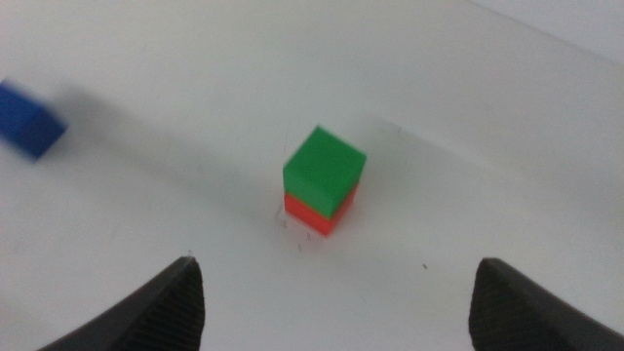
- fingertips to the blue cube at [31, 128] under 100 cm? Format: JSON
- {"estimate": true}
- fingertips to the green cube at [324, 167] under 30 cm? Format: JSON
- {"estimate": true}
